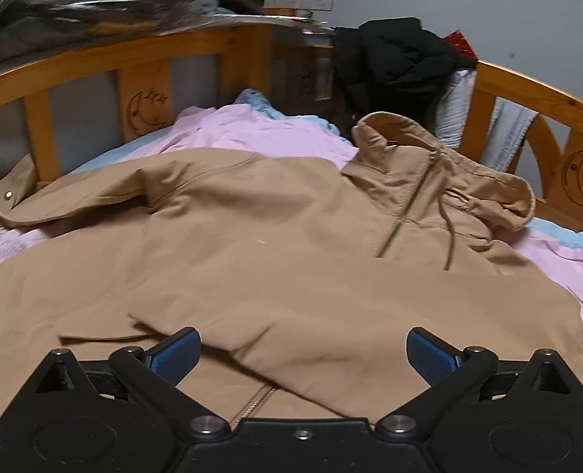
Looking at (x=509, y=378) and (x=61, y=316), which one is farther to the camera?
(x=61, y=316)

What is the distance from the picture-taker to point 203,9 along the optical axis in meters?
0.58

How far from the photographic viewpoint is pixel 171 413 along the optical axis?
0.06 meters

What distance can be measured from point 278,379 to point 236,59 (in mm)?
762

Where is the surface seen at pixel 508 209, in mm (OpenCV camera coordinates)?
(322, -44, 429)

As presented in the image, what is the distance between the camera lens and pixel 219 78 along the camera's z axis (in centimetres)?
76.6

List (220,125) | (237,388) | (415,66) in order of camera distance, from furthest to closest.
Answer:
(415,66)
(220,125)
(237,388)

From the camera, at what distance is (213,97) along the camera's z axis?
0.78 meters

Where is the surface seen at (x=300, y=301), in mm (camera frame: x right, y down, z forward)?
(7, 55, 283)

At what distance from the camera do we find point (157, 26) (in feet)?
1.67

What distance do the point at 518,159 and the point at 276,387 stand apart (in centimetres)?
97.8

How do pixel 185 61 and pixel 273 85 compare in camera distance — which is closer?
pixel 185 61

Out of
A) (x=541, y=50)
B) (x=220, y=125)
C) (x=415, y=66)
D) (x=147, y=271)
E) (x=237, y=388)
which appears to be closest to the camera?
(x=237, y=388)

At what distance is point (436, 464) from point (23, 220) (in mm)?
532

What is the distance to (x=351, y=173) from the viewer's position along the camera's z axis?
46.1 centimetres

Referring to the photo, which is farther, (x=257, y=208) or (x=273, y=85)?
(x=273, y=85)

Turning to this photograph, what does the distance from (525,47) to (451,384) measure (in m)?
1.95

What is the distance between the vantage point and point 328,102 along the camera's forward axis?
111.3 cm

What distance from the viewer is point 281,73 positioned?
0.90 m

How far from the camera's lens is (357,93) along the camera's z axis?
3.069ft

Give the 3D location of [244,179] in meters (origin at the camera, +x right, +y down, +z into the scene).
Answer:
(-0.059, -0.070, 0.415)

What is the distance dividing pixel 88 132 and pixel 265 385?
0.60 metres

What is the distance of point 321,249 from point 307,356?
130 millimetres
